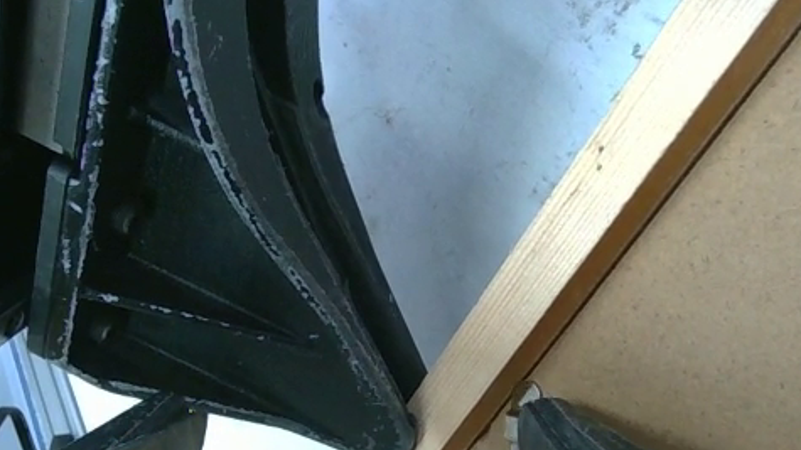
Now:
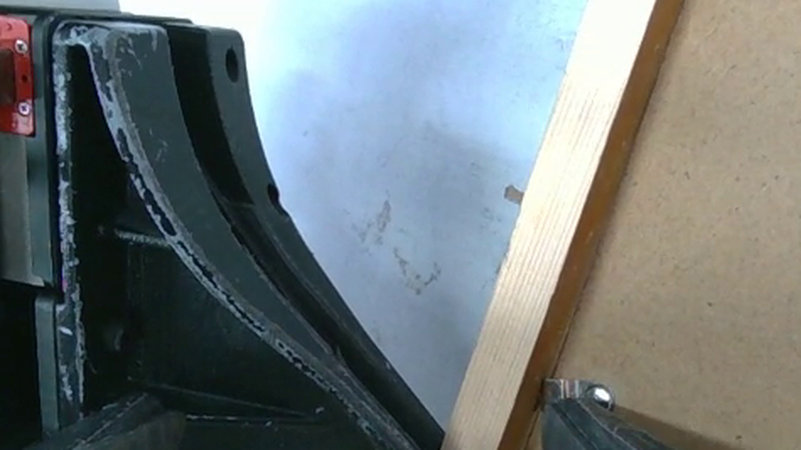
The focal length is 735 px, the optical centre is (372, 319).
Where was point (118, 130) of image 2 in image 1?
moved
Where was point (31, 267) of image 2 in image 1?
moved
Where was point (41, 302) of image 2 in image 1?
moved
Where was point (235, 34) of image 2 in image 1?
out of view
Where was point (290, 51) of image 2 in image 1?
out of view
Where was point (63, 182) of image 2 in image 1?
moved
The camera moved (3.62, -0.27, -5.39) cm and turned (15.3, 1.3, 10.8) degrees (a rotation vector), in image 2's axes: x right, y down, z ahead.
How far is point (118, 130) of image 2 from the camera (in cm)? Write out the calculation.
In image 1: it moved, so can't triangulate
Depth by eye ≈ 12.8 cm
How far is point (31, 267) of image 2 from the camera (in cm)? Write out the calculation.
In image 1: it moved, so can't triangulate
Depth by eye ≈ 13.8 cm
